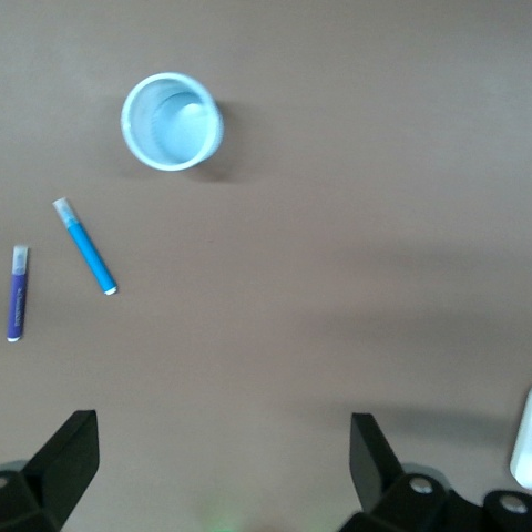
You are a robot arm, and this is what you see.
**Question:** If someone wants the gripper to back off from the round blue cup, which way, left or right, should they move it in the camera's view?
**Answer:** right

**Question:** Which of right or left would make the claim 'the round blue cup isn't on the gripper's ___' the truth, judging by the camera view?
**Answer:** right

